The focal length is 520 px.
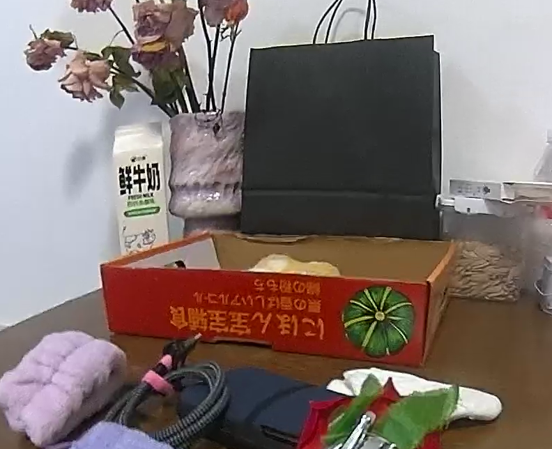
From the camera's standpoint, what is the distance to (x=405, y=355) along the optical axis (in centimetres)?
39.4

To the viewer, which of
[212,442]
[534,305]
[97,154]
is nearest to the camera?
[212,442]

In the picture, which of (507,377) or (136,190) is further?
(136,190)

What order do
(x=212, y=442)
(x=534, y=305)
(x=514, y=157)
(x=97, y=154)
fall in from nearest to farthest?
1. (x=212, y=442)
2. (x=534, y=305)
3. (x=514, y=157)
4. (x=97, y=154)

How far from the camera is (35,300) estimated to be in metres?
1.076

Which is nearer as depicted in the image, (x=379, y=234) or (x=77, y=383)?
(x=77, y=383)

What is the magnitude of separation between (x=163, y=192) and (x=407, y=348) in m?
0.450

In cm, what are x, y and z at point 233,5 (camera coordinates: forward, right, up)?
(56.7, -5.6, 25.9)

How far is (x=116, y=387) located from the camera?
0.345m

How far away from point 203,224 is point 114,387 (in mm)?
404

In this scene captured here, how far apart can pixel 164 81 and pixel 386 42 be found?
319 mm

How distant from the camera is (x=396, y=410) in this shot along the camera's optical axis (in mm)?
129

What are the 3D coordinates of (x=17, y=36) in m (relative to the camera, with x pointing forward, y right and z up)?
(1.020, -0.585, 0.459)

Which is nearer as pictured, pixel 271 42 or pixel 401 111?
pixel 401 111

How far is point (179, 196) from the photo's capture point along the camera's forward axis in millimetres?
728

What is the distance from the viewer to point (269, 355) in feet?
1.421

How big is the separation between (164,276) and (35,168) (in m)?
0.710

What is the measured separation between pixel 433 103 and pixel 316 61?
0.163m

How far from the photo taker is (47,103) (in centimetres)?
99.3

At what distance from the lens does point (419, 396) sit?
130mm

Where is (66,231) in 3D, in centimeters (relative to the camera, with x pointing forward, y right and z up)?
(100.6, -42.8, 0.6)

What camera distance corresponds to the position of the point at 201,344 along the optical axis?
469 mm

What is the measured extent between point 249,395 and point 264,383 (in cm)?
1.8
